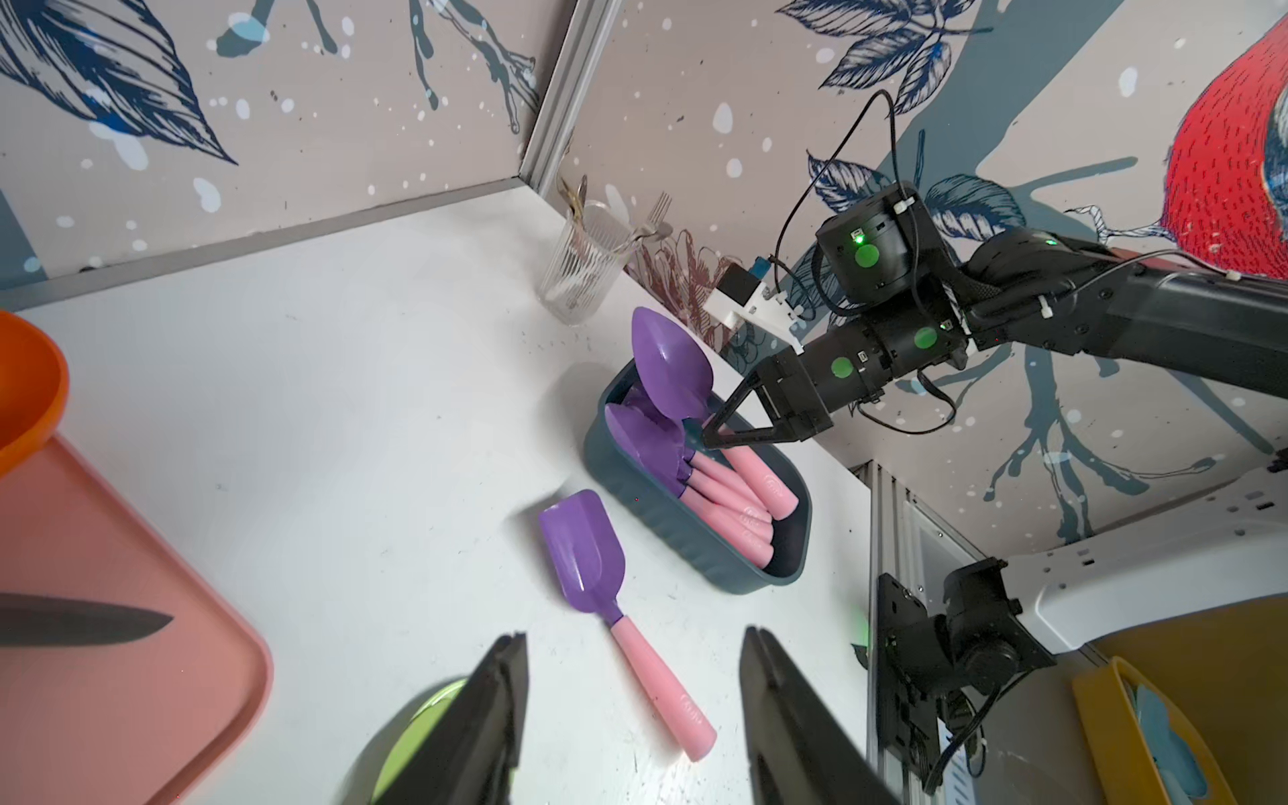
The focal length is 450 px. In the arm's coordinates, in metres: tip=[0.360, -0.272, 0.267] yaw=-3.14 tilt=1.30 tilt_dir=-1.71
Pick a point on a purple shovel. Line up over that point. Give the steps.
Purple shovel: pixel (579, 532)
Spot straight below the gripper: (425, 796)
Error right in the image ≈ 0.068 m
Error up in the image ≈ 0.160 m
Image right, in the arm's axes = (cos(yaw), sin(yaw)) = (cos(-3.14), sin(-3.14)) = (-1.000, -0.002)
Image up, in the arm's axes = (-sin(yaw), cos(yaw)) = (0.002, -1.000)
Move = error right × image right + error up × image up = 0.068 × (-1.000, -0.002) + 0.160 × (0.002, -1.000) = (-0.068, -0.160) m
New position = tip + move = (0.360, -0.272) + (-0.068, -0.160) = (0.292, -0.432) m
Length of the move = √((-0.068)² + (-0.160)²) = 0.174 m
Lined up before moving (within 0.02 m)? 0.174 ≥ 0.02, so no
